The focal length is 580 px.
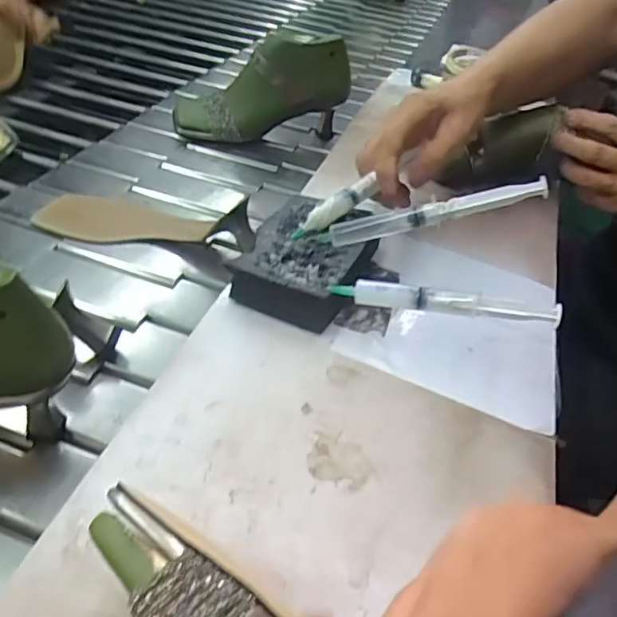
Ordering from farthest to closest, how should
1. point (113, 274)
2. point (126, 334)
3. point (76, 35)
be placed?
1. point (76, 35)
2. point (113, 274)
3. point (126, 334)

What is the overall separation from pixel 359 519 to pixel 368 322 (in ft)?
0.523

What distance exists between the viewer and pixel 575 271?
722 millimetres

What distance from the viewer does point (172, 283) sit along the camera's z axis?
0.531 meters

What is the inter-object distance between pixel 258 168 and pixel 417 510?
1.674 ft

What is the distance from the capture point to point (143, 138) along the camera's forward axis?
0.752m

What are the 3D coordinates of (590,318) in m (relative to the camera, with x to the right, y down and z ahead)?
(0.361, 0.013, 0.740)

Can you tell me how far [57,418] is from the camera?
15.62 inches

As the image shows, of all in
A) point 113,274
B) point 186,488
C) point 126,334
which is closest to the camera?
point 186,488

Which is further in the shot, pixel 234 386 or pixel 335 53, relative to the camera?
pixel 335 53

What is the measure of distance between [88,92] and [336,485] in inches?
29.67

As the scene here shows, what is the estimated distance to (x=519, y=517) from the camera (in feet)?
0.611

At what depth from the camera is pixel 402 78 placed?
33.89 inches

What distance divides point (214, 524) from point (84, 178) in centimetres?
48.5

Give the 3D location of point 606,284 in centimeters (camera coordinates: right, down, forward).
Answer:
(37.1, -2.9, 72.1)

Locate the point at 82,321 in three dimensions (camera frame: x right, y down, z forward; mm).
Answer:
(-168, 10, 431)

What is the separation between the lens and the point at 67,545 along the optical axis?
282 mm

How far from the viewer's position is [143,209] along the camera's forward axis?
2.014 feet

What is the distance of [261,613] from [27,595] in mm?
135

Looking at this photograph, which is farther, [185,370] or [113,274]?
[113,274]

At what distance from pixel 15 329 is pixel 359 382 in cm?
21.0

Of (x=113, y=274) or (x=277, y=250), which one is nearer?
(x=277, y=250)

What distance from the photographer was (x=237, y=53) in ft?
3.521
